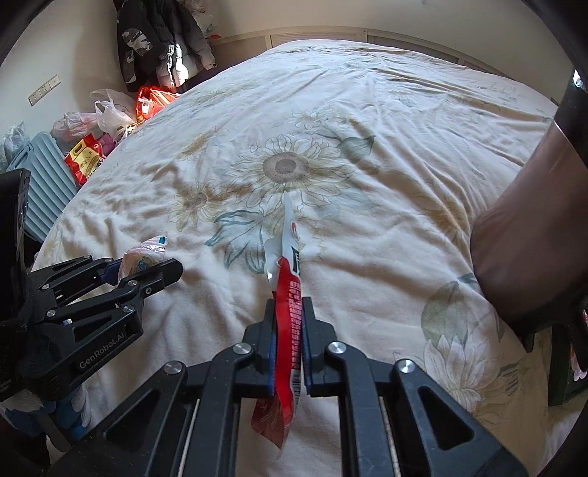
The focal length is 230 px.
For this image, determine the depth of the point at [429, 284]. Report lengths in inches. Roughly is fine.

Somewhere near 6 in.

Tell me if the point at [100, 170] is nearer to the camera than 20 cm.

No.

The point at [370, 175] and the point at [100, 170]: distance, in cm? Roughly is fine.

Close to 53 cm.

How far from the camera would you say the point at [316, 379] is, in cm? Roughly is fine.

The camera is 7 cm from the point at [316, 379].

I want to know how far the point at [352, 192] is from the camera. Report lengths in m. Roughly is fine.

Around 0.21 m.

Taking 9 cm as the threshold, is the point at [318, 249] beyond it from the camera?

Yes.

